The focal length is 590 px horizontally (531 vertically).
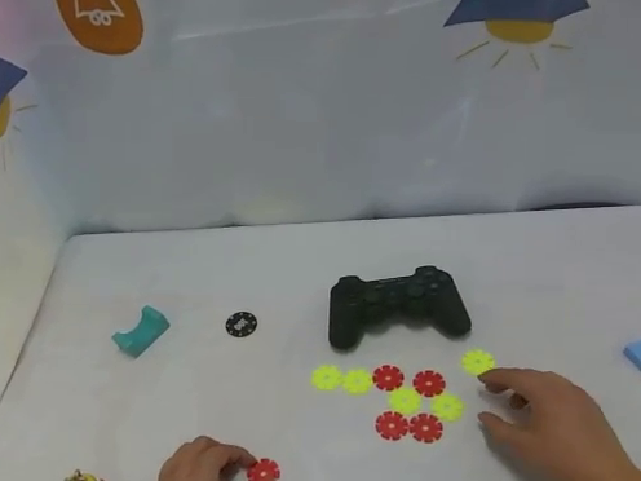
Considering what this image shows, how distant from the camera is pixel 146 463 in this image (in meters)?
0.584

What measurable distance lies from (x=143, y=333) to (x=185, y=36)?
1.223ft

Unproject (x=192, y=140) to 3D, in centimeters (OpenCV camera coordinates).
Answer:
(-15.8, -13.6, 72.0)

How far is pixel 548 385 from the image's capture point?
20.45 inches

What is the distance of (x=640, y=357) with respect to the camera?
1.997 feet

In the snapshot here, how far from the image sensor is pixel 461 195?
0.803 m

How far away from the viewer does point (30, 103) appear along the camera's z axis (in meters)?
0.691

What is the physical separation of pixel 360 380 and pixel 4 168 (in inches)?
18.42

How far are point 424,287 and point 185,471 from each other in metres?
0.320

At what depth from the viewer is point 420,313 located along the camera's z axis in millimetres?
649

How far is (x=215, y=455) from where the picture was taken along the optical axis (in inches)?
21.07

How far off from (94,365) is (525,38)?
0.607 metres

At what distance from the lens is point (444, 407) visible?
1.987ft

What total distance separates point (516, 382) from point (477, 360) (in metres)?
0.090

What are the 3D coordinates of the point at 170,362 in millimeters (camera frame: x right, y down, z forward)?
(-176, 159, 675)

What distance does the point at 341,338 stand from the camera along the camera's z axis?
26.08 inches

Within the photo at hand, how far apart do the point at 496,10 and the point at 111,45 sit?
391mm

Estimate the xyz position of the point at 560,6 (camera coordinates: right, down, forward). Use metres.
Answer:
(0.224, -0.244, 0.586)
